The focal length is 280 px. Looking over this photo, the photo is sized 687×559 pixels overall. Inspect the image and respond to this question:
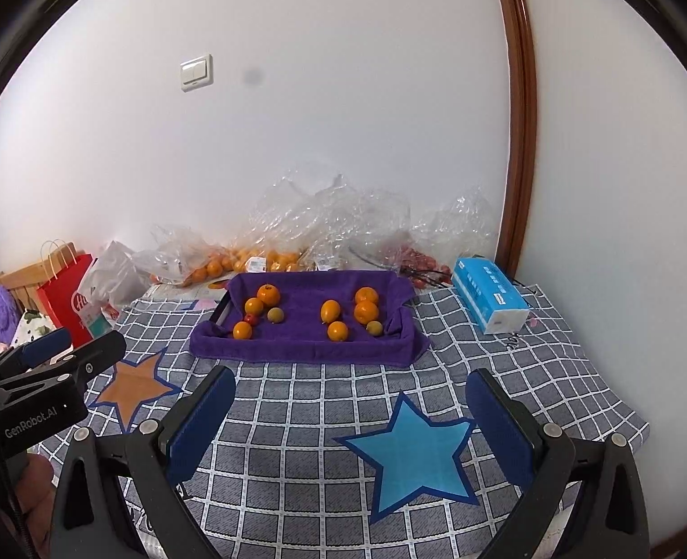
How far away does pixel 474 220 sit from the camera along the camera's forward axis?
55.9 centimetres

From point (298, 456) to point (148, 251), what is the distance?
488mm

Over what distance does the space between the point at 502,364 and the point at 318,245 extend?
418 millimetres

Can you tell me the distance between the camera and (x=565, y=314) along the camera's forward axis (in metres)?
0.459

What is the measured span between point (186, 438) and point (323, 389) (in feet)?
0.985

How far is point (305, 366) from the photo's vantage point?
0.386 m

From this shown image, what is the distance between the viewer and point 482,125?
547 mm

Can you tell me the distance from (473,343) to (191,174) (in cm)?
73.2

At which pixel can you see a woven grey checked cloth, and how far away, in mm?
(301, 416), 314 mm

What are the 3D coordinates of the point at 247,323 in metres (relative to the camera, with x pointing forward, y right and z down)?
(0.452, -0.164, 0.074)

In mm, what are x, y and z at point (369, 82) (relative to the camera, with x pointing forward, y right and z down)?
(508, 54, -446)

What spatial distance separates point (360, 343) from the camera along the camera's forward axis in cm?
37.6

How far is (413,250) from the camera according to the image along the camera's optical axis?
0.624 m

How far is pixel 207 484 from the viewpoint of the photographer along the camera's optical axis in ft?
0.718

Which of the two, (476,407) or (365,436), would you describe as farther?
(365,436)

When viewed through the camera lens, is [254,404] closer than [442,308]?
Yes

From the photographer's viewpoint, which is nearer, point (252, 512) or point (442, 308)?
point (252, 512)

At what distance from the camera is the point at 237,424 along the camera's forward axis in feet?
0.967
